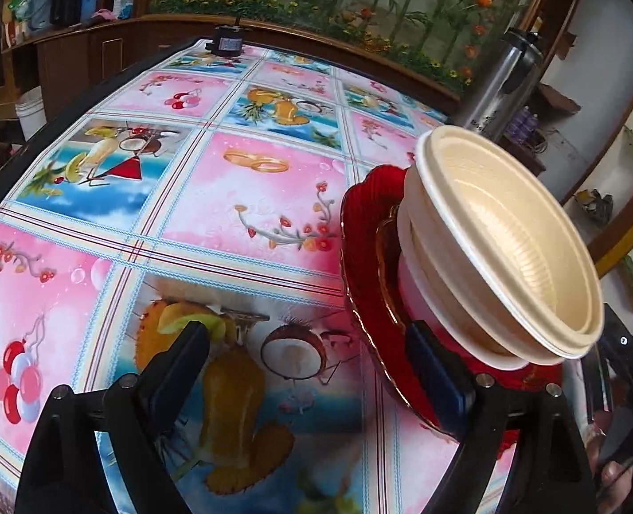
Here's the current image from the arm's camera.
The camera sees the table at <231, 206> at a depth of 0.176 metres.
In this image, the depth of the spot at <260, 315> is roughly 0.139 metres.
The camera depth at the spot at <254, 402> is 0.112 metres.
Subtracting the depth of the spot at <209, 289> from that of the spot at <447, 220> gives -0.051 metres.
